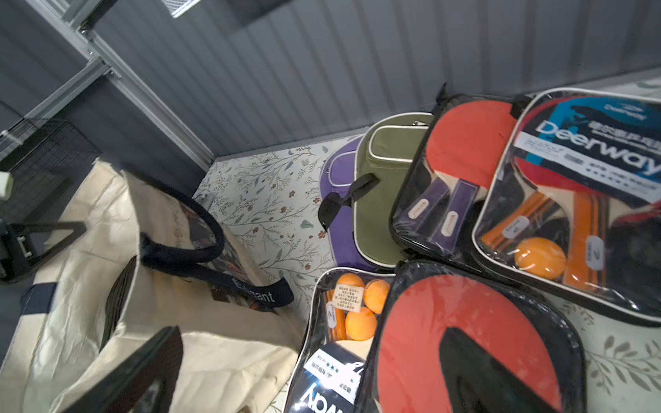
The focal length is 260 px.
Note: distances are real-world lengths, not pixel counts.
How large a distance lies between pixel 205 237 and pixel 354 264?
8.84 inches

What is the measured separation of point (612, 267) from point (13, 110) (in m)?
1.02

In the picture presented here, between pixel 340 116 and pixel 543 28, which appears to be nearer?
pixel 543 28

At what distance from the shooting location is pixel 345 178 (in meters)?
0.51

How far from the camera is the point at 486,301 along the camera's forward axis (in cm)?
29.0

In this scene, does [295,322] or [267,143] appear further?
[267,143]

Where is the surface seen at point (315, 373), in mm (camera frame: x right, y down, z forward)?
(-20, 192, 337)

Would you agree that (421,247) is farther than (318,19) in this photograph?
No

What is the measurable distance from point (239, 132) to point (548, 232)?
0.73 m

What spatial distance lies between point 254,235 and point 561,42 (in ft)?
1.98

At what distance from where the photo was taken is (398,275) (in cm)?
32.7

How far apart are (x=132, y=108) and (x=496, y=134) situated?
0.89m

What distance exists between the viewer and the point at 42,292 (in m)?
0.34

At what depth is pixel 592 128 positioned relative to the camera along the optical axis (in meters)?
0.34

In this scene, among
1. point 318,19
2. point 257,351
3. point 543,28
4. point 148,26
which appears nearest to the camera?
point 257,351

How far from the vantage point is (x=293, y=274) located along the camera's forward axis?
475 millimetres

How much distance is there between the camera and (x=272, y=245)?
0.54m

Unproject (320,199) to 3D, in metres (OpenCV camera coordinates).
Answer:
(-0.022, -0.015, 0.547)

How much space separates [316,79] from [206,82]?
1.000 feet

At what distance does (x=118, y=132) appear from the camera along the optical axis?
0.69 metres

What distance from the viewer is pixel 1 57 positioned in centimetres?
50.6

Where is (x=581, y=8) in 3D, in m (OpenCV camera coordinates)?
(0.333, -0.246, 0.361)

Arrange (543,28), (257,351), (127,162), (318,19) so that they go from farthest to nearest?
(127,162), (318,19), (543,28), (257,351)
